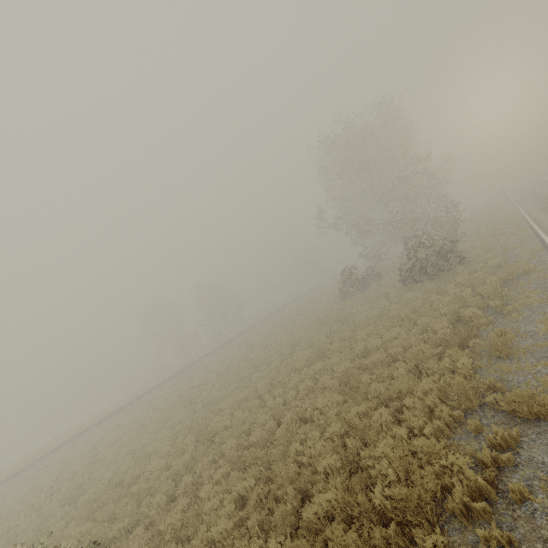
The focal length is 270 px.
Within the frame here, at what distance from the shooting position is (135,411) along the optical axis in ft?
83.4

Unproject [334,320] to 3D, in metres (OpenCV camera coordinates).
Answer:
(4.48, 3.46, 20.31)

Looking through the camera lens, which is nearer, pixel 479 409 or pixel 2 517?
pixel 479 409

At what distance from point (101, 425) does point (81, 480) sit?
14881 millimetres

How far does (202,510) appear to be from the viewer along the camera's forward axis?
718 cm

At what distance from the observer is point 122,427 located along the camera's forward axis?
21156mm

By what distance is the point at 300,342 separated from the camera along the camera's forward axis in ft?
67.6

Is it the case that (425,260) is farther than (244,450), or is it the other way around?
(425,260)

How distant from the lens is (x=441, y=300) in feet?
43.6

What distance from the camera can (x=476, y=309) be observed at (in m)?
10.3

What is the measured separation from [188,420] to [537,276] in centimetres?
1796

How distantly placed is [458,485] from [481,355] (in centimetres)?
479

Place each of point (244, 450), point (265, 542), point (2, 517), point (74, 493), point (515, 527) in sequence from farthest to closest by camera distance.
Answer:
point (2, 517)
point (74, 493)
point (244, 450)
point (265, 542)
point (515, 527)

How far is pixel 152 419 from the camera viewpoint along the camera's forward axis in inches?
802

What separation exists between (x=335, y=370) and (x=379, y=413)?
14.1 feet

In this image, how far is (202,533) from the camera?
6.61m

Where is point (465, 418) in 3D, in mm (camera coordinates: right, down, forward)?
(4379, 3301, 6270)

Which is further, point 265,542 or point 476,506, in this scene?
point 265,542

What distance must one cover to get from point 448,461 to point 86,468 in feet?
66.9

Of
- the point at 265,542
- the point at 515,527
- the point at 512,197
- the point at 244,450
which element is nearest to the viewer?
the point at 515,527

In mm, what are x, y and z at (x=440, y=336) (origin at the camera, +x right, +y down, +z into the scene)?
(6035, 2250, 9930)

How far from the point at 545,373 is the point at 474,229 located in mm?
28970
